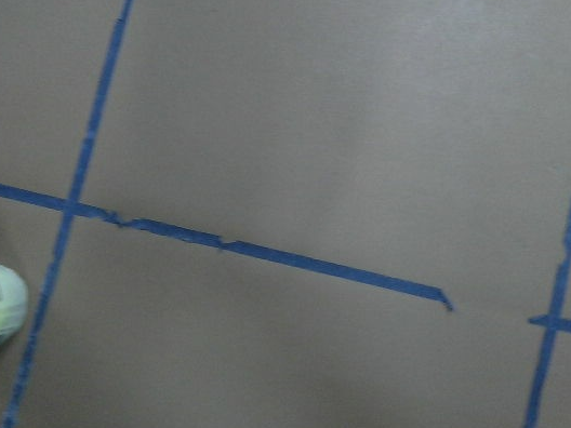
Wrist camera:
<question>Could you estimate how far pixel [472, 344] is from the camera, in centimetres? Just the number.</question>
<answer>39.1</answer>
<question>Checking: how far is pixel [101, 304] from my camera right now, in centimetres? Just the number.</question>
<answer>40.8</answer>
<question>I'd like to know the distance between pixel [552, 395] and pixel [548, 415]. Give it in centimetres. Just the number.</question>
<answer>1.6</answer>
